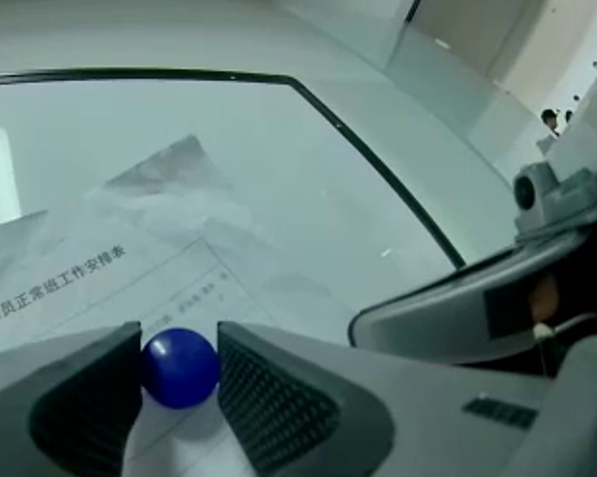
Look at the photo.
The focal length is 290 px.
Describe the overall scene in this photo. A gripper with dark textured pads holds a small blue ball above a pale surface with a dark border. Printed paper with Chinese text lies in view on the left, and part of a grey device is visible on the right. In the background at the upper right, people's heads can be partly seen.
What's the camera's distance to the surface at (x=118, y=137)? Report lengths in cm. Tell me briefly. About 18.2 cm from the camera.
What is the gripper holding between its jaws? A blue ball
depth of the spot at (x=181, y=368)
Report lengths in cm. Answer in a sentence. It's about 10.5 cm away.
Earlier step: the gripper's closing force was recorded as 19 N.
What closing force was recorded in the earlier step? 19 N
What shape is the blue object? Round, like a sphere
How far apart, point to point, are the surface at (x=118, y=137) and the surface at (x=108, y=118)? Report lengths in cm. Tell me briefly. 2.8 cm
